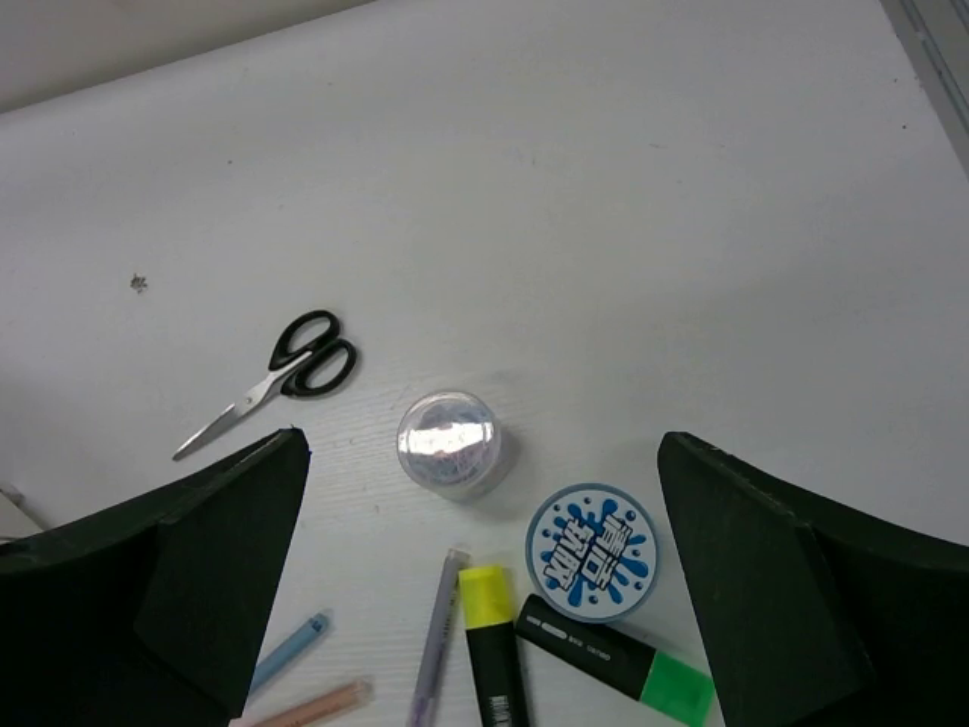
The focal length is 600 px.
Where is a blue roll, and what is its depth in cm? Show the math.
Location: (591, 552)
Edge pixels: (591, 483), (591, 623)
Span in the image = 623 - 483 = 140 px
Actual span ≈ 6.3 cm
Distance from the camera = focal length * actual span / span in the image = 600 * 6.3 / 140 = 27.0 cm
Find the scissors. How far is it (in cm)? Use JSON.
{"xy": [288, 371], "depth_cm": 43.2}
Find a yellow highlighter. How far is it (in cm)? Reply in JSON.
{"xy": [492, 644], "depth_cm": 32.5}
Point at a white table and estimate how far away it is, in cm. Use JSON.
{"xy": [682, 182], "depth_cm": 41.5}
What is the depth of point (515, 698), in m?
0.315
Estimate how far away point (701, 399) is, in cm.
35.8
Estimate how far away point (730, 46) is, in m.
0.447
